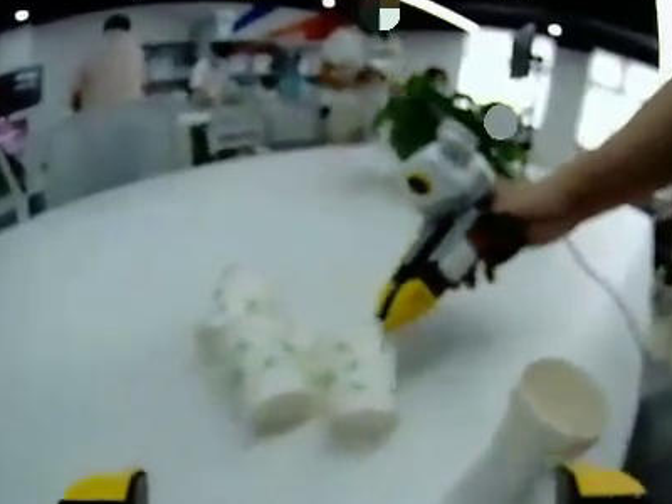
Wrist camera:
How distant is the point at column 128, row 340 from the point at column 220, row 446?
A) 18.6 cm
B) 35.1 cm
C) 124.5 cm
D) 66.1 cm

A)

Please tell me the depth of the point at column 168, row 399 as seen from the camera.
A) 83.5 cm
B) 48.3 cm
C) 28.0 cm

C)

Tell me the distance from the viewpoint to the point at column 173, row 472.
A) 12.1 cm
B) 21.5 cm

B)

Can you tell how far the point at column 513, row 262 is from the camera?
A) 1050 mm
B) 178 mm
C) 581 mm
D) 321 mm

C)

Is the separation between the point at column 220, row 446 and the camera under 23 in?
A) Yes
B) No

A)

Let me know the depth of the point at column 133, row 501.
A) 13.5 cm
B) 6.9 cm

B)

